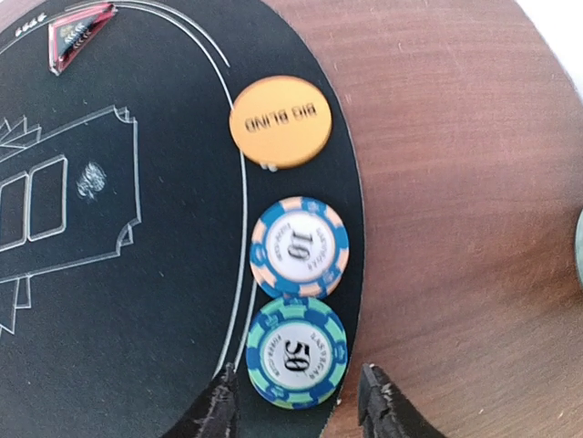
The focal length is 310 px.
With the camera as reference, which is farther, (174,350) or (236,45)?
(236,45)

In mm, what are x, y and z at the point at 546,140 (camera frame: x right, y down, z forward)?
(160, -49, 149)

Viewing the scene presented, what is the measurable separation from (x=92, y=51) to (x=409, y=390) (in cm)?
28.1

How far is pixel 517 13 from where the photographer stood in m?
0.18

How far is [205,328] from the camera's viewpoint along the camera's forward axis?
4.91 inches

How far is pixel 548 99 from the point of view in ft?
0.52

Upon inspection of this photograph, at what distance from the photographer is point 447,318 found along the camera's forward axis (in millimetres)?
127

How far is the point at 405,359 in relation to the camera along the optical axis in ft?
0.40

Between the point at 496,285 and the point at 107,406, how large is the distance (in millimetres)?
204

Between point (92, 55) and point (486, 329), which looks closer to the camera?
point (486, 329)

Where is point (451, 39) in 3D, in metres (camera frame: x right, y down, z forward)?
(0.104, -0.119, 0.166)

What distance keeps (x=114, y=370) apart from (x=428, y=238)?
0.16 metres

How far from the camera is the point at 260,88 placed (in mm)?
148

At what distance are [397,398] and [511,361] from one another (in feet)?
0.33

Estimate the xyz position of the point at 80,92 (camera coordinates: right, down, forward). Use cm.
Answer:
(-14.1, -8.1, 15.7)

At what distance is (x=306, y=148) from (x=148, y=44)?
0.13m

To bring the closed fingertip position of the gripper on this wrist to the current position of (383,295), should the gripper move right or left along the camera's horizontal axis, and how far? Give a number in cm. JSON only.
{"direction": "right", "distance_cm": 3.7}

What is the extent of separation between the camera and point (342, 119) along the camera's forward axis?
0.15 metres

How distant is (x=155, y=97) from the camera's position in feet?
0.50

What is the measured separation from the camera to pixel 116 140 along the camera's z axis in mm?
147

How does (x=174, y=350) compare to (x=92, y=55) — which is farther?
(x=92, y=55)

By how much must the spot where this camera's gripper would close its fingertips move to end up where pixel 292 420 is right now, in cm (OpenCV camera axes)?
(-0.3, 3.4, 2.3)

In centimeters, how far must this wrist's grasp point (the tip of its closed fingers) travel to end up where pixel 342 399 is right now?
4.1

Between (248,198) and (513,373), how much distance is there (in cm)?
16.2

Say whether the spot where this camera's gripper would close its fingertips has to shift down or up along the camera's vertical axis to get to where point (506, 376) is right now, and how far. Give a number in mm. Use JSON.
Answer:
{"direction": "down", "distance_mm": 27}
